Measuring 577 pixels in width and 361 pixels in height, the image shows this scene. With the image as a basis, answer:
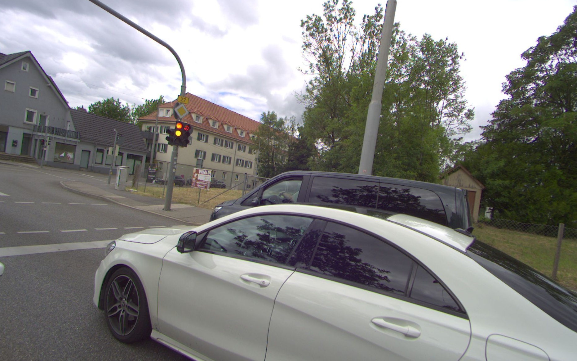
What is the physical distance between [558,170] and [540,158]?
1206 millimetres

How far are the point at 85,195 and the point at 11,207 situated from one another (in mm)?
4934

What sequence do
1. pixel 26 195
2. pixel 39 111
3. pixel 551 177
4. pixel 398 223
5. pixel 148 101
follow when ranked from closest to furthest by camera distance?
pixel 398 223 → pixel 26 195 → pixel 551 177 → pixel 39 111 → pixel 148 101

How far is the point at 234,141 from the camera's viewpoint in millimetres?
59950

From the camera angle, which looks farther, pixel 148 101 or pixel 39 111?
pixel 148 101

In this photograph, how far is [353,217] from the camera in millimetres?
1999

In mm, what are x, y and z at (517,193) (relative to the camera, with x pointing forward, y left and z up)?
(19573, -14781, -808)

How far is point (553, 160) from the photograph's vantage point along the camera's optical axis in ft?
64.5

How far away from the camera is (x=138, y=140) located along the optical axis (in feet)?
146

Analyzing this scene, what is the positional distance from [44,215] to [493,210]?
2574 cm

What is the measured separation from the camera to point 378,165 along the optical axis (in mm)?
10800

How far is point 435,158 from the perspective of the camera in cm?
1247

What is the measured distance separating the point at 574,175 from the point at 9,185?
3131 centimetres

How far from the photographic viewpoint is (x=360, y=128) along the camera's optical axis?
10933 millimetres

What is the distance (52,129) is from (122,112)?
16657 millimetres

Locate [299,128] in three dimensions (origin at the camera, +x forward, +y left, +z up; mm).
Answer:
(47368, -1641, 7757)

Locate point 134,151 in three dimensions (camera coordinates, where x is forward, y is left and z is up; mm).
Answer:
(42603, 21318, 3887)

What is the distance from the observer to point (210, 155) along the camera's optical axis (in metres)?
55.0

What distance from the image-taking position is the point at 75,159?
36780 mm

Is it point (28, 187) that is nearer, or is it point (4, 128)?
point (28, 187)

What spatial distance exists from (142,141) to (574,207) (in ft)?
157

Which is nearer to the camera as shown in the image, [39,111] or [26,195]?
[26,195]

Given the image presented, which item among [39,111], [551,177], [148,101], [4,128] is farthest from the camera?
[148,101]
